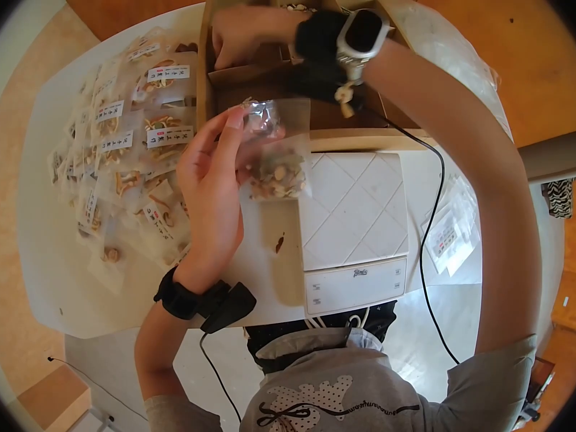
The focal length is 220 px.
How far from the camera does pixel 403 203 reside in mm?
233

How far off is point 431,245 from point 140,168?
376 millimetres

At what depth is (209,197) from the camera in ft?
0.495

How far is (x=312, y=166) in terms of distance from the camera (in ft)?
0.737

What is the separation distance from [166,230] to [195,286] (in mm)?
80

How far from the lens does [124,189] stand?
19.6cm

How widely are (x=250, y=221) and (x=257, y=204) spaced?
0.81 inches

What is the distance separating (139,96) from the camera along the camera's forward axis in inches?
7.03

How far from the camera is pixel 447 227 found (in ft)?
0.872

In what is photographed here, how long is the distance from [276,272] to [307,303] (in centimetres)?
5.0

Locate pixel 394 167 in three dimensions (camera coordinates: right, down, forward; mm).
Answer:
(125, -57, 234)

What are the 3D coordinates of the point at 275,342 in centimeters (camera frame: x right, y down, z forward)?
(-2.3, 24.3, 37.4)

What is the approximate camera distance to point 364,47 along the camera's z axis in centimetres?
9.5

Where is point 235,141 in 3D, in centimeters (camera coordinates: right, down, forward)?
(-3.9, -5.6, 15.5)

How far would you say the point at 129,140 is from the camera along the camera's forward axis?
179 millimetres

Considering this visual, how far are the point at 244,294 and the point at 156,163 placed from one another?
0.162 meters

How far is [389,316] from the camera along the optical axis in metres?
0.432
